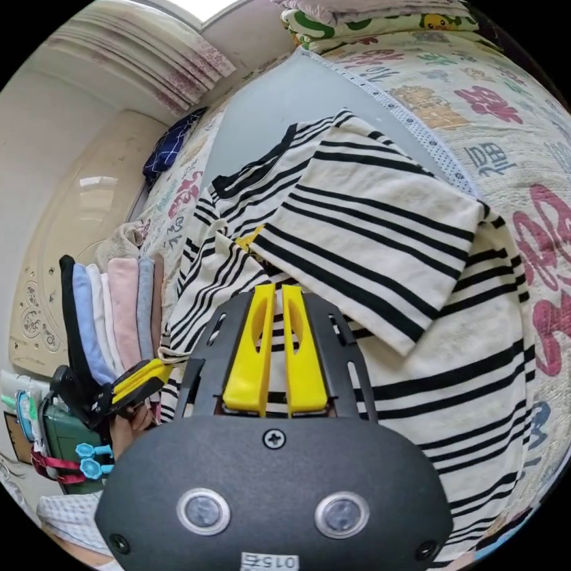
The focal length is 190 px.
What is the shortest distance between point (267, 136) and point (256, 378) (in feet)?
1.602

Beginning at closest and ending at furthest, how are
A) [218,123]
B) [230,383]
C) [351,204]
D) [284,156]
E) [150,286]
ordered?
1. [230,383]
2. [351,204]
3. [284,156]
4. [150,286]
5. [218,123]

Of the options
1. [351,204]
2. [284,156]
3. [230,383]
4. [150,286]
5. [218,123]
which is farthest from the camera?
[218,123]

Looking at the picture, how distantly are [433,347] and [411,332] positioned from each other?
2.2 centimetres

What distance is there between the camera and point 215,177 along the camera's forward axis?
44.5cm

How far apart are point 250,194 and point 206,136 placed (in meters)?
0.755

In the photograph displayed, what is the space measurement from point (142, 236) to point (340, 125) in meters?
0.876

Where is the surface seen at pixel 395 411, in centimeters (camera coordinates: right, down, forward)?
(9.2, 10.2, 12.4)

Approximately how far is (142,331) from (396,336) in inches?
20.18

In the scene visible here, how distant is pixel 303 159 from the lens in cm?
26.9

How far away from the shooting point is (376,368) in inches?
5.61

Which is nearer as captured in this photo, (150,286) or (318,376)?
(318,376)

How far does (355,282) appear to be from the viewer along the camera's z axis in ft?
0.579

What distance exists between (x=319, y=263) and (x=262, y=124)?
463mm

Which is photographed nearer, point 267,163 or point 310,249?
point 310,249

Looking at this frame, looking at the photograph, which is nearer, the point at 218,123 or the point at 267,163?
the point at 267,163

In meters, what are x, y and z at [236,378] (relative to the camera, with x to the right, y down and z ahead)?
(-0.018, 0.034, 0.065)

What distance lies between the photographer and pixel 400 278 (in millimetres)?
152

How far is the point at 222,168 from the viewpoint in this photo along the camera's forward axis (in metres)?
0.436

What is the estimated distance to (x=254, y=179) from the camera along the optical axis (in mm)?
312

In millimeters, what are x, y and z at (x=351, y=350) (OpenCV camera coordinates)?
(28, 27, 77)

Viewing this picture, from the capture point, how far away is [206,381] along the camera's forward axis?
6.2 centimetres

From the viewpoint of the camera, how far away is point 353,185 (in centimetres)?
21.1
